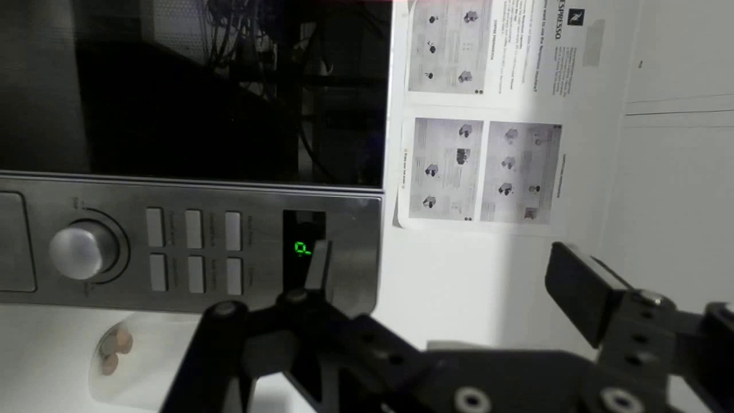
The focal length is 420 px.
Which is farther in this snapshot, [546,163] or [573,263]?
[546,163]

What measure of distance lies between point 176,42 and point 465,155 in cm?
54.9

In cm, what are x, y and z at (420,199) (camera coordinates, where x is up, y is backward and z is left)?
(1.2, -72.2, -8.9)

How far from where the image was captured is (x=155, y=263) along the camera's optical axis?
0.787ft

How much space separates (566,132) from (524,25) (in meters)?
0.18

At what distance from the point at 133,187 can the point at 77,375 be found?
24.4 cm

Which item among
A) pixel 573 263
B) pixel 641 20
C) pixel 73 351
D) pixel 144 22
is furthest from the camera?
pixel 641 20

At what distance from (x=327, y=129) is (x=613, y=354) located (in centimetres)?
16.8

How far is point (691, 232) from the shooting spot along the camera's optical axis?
0.54 m

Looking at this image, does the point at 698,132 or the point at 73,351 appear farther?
the point at 698,132

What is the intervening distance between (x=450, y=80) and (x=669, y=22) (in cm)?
30.3

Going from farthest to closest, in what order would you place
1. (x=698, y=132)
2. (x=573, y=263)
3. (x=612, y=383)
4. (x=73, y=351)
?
(x=698, y=132), (x=73, y=351), (x=573, y=263), (x=612, y=383)

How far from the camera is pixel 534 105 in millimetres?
678

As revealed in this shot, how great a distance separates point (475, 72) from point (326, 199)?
0.52m

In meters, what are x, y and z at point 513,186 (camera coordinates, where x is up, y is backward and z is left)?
(0.035, -0.710, -0.244)

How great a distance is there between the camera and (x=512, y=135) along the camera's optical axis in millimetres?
690

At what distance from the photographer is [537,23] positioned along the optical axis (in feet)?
2.13

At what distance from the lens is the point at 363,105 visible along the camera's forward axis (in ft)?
0.72

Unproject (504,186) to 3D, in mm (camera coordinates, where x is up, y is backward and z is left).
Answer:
(35, -711, -229)

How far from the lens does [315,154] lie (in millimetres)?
226

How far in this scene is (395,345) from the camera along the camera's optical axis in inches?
3.56

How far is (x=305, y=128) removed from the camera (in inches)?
8.78
